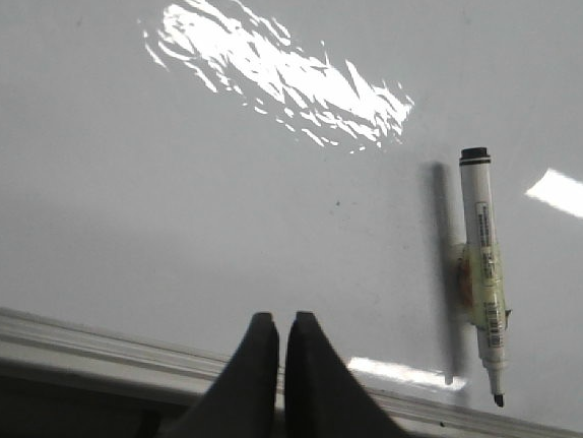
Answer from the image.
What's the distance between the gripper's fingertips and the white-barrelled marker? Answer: About 19 cm
